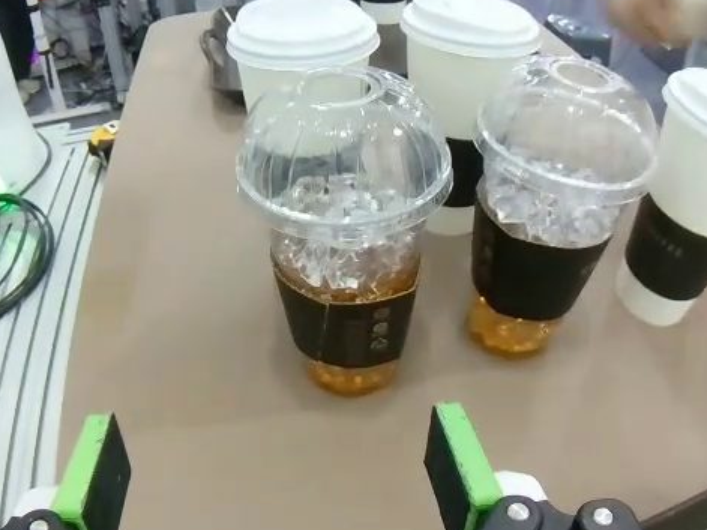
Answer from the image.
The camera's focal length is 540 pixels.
- nearest pick (the surface at (x=398, y=430), the iced coffees at (x=342, y=239)): the iced coffees at (x=342, y=239)
- farther object (the surface at (x=219, y=138) | the surface at (x=529, y=30)): the surface at (x=219, y=138)
- nearest to cam (the surface at (x=415, y=78)|the surface at (x=505, y=222)): the surface at (x=505, y=222)
- the surface at (x=128, y=81) depth (from camera): 223.4 cm
- real distance the surface at (x=529, y=30) to the iced coffees at (x=342, y=239): 19.7 cm
- the surface at (x=219, y=138) to the surface at (x=128, y=81) dist: 207.2 cm
- range to the surface at (x=467, y=454): 11.0 cm
